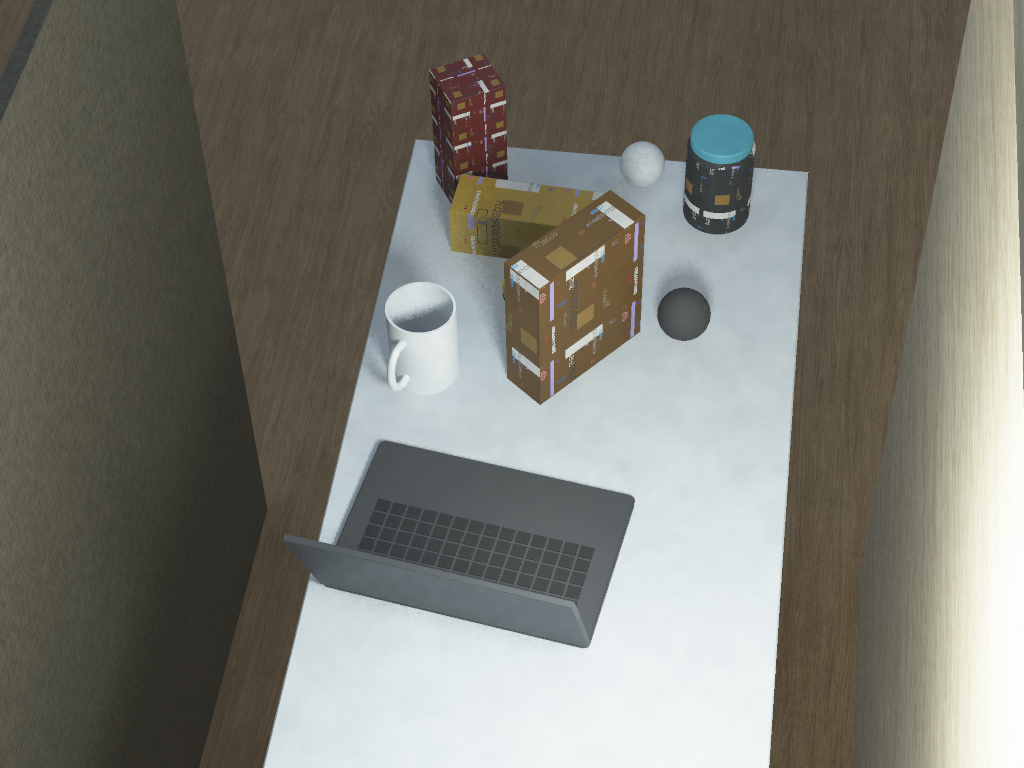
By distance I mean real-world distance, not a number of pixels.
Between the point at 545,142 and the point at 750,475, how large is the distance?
5.971 ft

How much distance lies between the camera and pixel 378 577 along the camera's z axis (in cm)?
223.2

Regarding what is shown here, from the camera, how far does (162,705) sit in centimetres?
300.1

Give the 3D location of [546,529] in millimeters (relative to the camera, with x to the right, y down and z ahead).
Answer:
(40, 169, 2399)

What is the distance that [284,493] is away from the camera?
3608mm

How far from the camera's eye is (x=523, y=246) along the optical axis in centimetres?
266.8

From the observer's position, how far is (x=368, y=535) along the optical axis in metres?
2.396

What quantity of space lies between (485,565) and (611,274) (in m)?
0.385

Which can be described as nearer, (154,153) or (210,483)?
(154,153)

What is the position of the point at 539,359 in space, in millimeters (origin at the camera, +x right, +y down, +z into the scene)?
(33, -29, 2468)

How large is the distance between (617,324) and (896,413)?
675 mm

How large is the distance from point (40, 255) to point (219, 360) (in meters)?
0.866

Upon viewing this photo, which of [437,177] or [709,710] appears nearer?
[709,710]

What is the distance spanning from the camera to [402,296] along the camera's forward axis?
2.520 meters

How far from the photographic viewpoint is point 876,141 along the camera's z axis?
4151mm

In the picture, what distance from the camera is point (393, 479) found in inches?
96.43

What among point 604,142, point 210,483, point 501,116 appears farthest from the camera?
point 604,142
